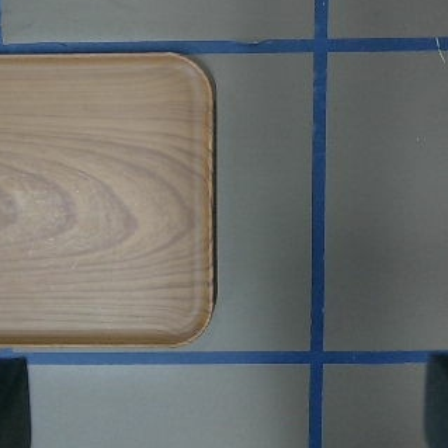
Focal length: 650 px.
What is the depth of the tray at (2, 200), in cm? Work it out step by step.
Real span: about 22.4 cm
Opposite edges: (7, 56), (7, 343)
Span in the image = 343 - 56 = 287 px
Depth = focal length * real span / span in the image = 650 * 22.4 / 287 = 50.7 cm
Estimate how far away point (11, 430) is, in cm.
13.3
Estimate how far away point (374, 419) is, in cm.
51.2
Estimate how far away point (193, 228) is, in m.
0.500
